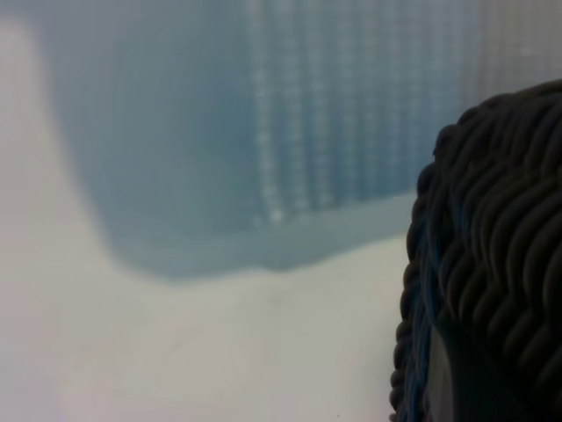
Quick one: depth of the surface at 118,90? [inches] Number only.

7.7

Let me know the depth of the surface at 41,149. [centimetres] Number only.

19.1

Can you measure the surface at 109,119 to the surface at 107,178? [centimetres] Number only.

2.8

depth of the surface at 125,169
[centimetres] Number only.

20.9

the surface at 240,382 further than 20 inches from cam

no

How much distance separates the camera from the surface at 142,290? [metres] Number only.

0.237

